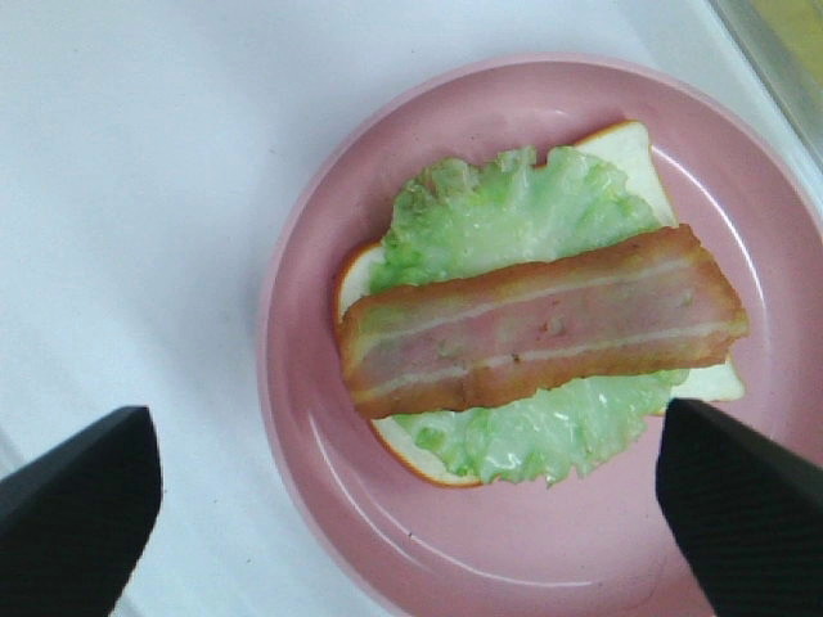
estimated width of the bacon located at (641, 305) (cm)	4
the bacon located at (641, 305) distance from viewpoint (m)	0.22
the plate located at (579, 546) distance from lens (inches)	10
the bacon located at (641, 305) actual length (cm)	14
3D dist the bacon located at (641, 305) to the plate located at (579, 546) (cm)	10
